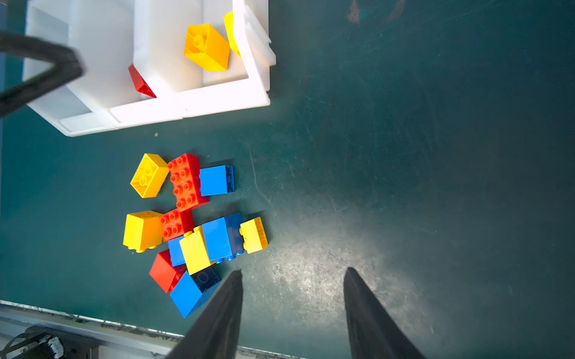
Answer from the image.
- How far is the point at (370, 100) from me, looking through this camera in cm? A rough figure will do. Format: JSON
- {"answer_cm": 21}
- How far is the point at (378, 275) from me, looking through this camera in cm? A rough figure will do. Format: JSON
- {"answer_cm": 19}
- How far is the point at (524, 296) from me, looking through this camera in cm? A rough figure will do. Format: JSON
- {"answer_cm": 16}
